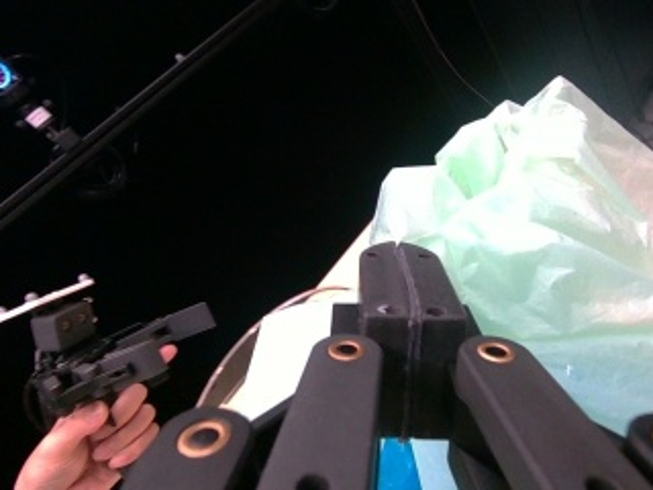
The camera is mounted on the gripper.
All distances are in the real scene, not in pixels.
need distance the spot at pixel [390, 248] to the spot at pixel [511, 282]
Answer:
They're about 33 millimetres apart.
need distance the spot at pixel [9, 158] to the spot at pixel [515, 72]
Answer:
They're about 1402 millimetres apart.
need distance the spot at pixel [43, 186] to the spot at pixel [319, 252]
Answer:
They're about 697 millimetres apart.
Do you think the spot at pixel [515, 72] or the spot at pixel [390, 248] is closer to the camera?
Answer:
I'd say the spot at pixel [390, 248].
